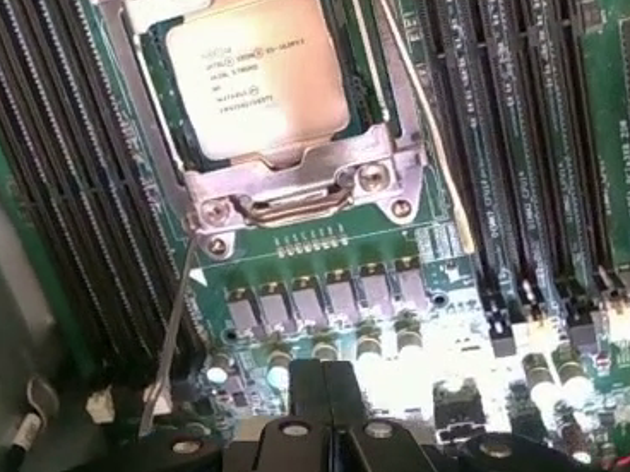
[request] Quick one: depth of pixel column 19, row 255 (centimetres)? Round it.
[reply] 21 centimetres
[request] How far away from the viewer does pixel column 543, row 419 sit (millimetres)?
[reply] 221 millimetres
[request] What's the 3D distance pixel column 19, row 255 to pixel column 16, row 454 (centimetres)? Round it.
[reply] 6 centimetres
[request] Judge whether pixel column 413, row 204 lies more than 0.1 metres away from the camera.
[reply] Yes
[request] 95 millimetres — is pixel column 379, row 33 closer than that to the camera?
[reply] No
